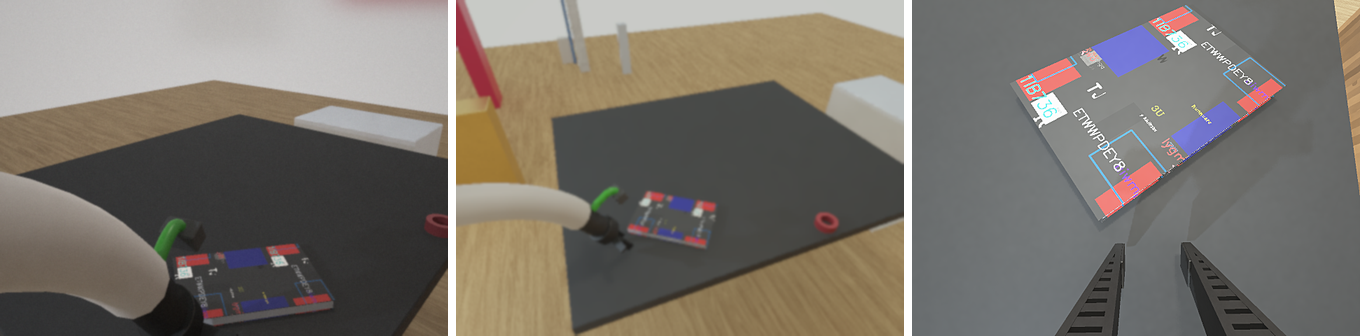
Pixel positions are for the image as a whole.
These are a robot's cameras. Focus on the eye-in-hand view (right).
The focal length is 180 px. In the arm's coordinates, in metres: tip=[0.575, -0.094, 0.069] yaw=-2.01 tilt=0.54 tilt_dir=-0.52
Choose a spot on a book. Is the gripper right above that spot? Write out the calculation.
Book: at (1143, 103)
Going straight down, the gripper lands at: (1150, 252)
Error right in the image ~ -0.002 m
Error up in the image ~ 0.111 m
Image right, in the arm's axes = (cos(yaw), sin(yaw)) = (cos(-2.01), sin(-2.01)) = (-0.425, -0.905)
Image up, in the arm's axes = (-sin(yaw), cos(yaw)) = (0.905, -0.425)
Move = error right * image right + error up * image up = -0.002 * (-0.425, -0.905) + 0.111 * (0.905, -0.425) = (0.101, -0.045) m
New position = tip + move = (0.575, -0.094) + (0.101, -0.045) = (0.676, -0.139) m
Distance to move = sqrt(0.101**2 + (-0.045)**2) = 0.111 m
Lined up (within 0.02 m)? 0.111 >= 0.02, so no
